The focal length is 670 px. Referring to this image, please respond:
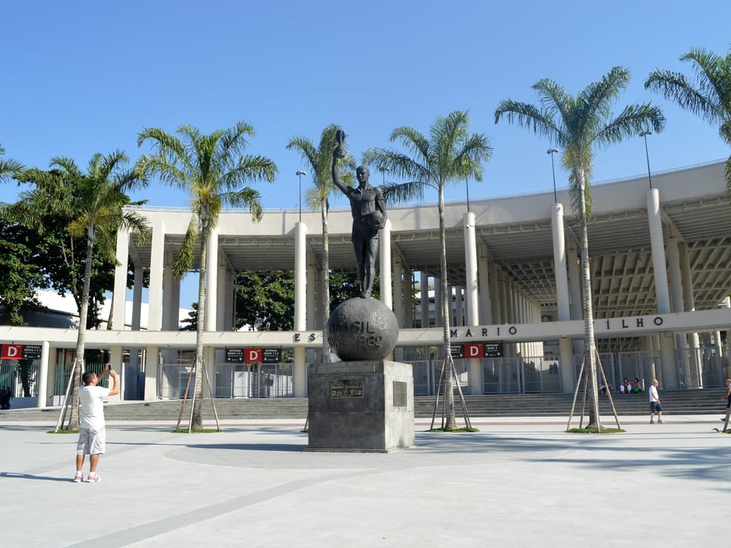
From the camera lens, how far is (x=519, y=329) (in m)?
36.4

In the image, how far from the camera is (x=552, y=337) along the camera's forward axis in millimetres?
36202

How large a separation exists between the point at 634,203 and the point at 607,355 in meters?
8.44

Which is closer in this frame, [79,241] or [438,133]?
[438,133]

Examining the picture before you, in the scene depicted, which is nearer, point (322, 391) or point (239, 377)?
point (322, 391)

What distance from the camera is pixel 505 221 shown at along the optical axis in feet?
128

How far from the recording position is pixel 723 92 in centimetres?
1921

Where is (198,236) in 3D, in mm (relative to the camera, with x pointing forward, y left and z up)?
(26425, 6589, 1461)

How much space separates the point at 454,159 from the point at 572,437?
1042 centimetres

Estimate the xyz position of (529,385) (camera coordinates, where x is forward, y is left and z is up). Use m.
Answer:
(38.31, -9.44, -6.40)

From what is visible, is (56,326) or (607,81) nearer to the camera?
(607,81)

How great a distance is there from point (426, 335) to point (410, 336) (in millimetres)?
1005

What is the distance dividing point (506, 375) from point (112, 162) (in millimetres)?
24005

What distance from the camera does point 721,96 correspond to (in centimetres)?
1929

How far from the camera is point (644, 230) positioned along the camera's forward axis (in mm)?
39766

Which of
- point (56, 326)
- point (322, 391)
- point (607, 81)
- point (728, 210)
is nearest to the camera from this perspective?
point (322, 391)

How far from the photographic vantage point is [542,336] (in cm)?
3618

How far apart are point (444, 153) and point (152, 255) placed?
22377 millimetres

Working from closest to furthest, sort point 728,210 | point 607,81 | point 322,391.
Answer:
point 322,391 → point 607,81 → point 728,210

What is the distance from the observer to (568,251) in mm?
42569

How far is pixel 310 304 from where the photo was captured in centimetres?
4568

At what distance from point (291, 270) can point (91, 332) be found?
1886 centimetres

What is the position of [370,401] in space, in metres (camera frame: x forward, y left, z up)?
(13.13, -0.10, -2.51)
